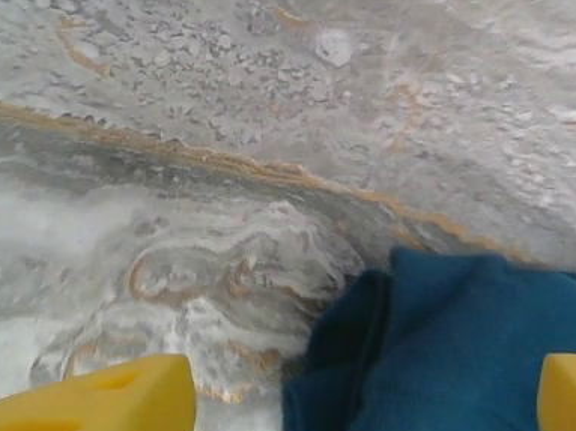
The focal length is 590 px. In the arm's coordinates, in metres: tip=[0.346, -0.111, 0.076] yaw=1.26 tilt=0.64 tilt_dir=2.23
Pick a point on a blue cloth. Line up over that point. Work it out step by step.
Blue cloth: at (412, 416)
Where the gripper would land: (269, 318)
Error right in the picture ≈ 0.024 m
Error up in the picture ≈ -0.018 m
Picture right, in the arm's axes = (cos(yaw), sin(yaw)) = (cos(1.26), sin(1.26)) = (0.306, 0.952)
Picture up, in the arm's axes = (-sin(yaw), cos(yaw)) = (-0.952, 0.306)
Move = error right × picture right + error up × picture up = 0.024 × (0.306, 0.952) + (-0.018) × (-0.952, 0.306) = (0.024, 0.017) m
Goal = tip + move = (0.346, -0.111) + (0.024, 0.017) = (0.370, -0.094) m
Distance to move = √(0.024² + 0.017²) = 0.029 m
Lined up before the move (within 0.02 m)? 0.029 ≥ 0.02, so no
